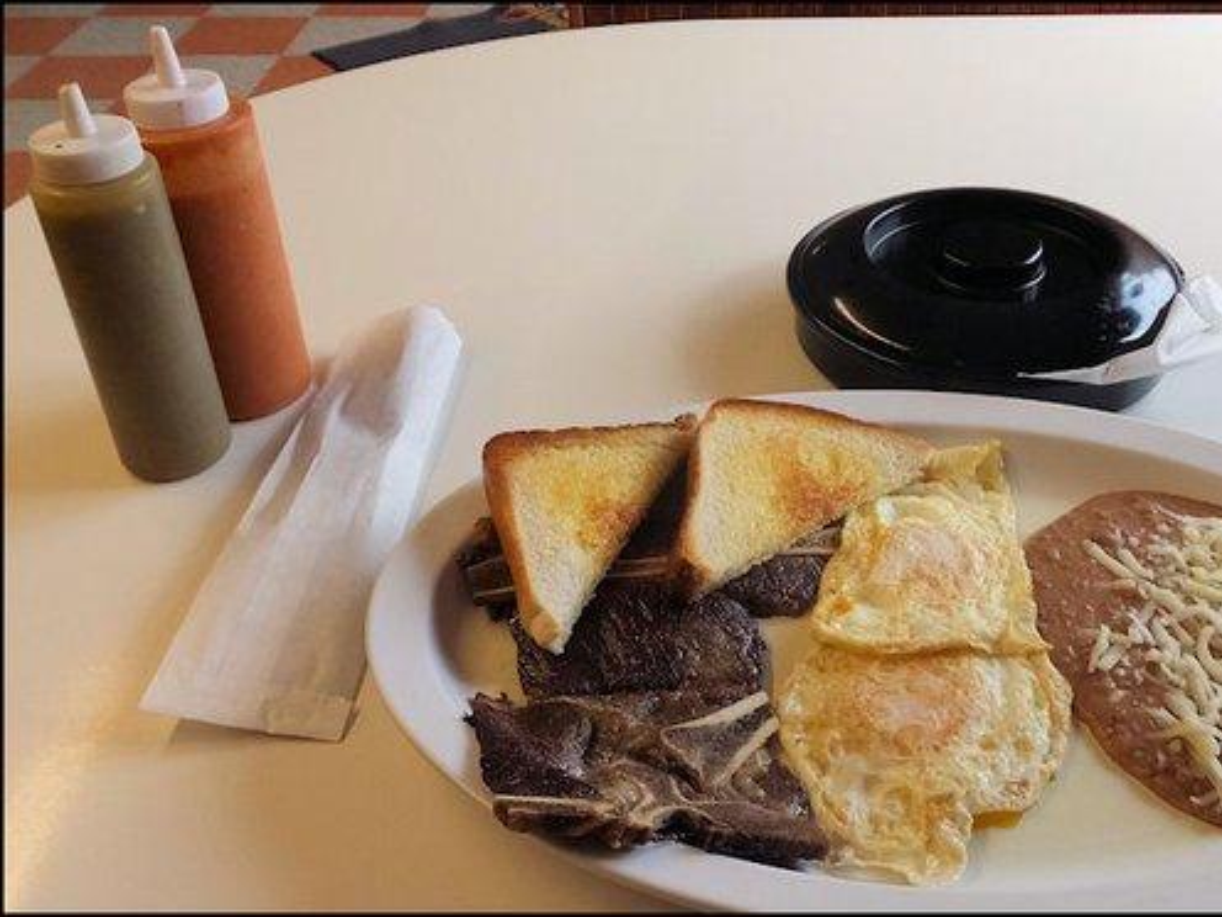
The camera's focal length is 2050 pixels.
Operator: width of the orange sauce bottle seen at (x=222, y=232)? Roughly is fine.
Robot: 4 centimeters
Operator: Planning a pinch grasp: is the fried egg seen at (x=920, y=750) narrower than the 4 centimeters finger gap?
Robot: no
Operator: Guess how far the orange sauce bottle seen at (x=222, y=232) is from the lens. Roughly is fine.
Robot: 93 centimeters
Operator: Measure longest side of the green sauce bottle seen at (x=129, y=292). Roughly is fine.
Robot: 17 centimeters
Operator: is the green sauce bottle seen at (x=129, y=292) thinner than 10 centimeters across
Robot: yes
